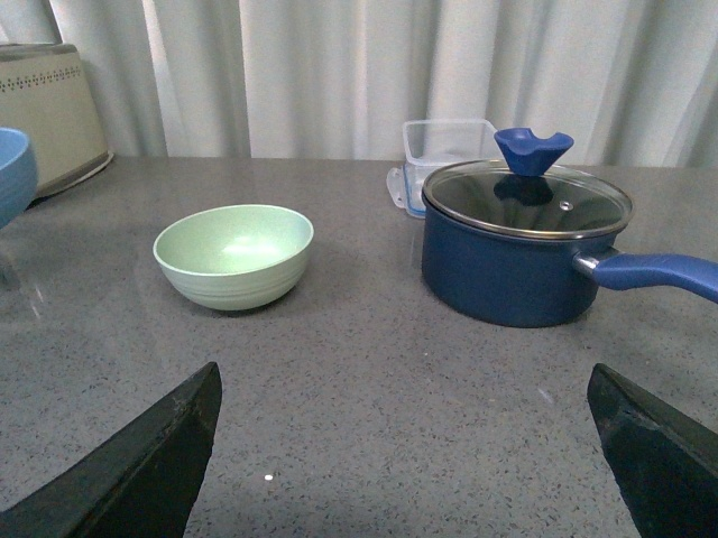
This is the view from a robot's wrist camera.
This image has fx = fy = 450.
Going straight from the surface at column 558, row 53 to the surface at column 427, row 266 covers four hundred seventy-two millimetres.
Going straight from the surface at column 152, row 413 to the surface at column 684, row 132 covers eight hundred ninety-three millimetres.
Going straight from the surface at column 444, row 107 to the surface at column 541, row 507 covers six hundred nineteen millimetres.
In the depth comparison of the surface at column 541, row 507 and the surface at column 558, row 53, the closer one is the surface at column 541, row 507.
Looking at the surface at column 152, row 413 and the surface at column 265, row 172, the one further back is the surface at column 265, row 172.
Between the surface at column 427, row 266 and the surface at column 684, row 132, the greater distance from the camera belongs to the surface at column 684, row 132.
